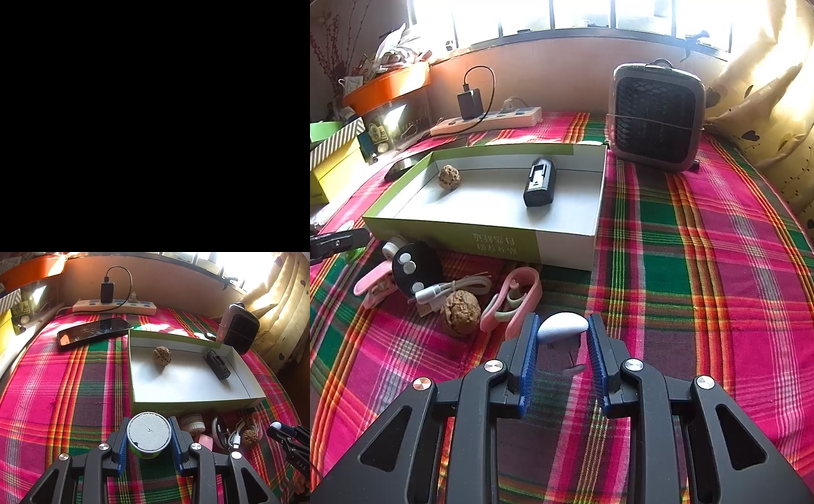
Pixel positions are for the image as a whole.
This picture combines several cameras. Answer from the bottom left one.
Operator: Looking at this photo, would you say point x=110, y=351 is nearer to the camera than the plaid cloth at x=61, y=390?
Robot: No.
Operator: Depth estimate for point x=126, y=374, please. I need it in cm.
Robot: 19.6
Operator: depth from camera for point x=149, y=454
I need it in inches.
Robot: 3.4
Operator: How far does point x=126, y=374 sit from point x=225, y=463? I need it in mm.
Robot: 169
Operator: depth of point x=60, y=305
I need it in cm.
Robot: 37.9
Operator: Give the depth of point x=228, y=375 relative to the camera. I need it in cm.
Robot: 23.7
